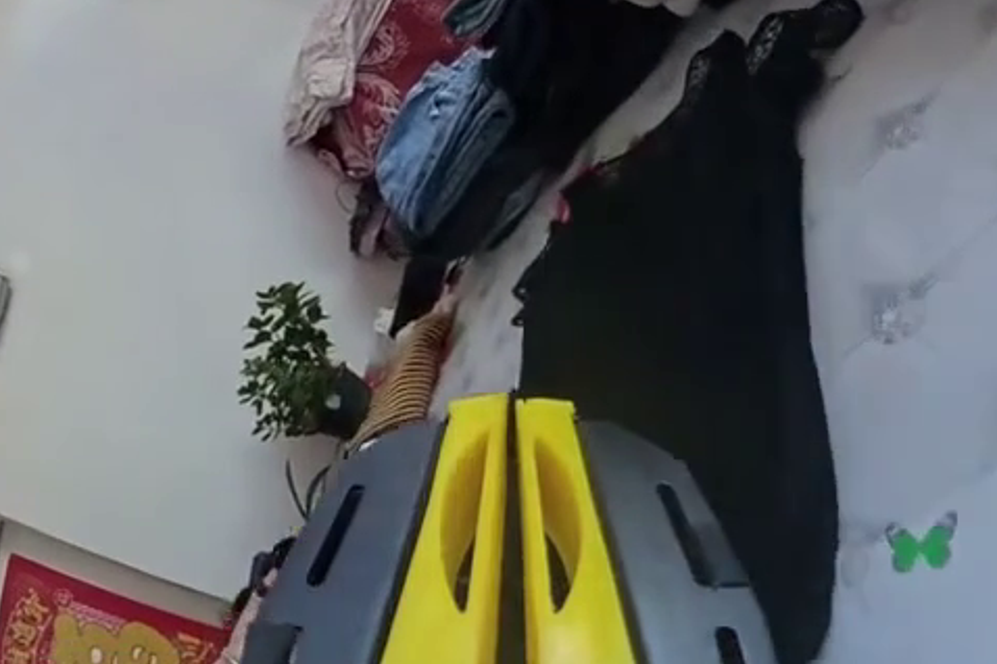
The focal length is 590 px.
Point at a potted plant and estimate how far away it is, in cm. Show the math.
Position in the image: (288, 383)
Edge pixels: (302, 434), (306, 288)
Apparent size = sqrt((306 - 302)^2 + (434 - 288)^2) = 146 px
Physical size: about 42.0 cm
Distance = focal length * physical size / apparent size = 590 * 42.0 / 146 = 169.7 cm
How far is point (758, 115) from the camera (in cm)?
47.6
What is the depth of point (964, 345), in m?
0.26
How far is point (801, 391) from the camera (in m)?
0.36
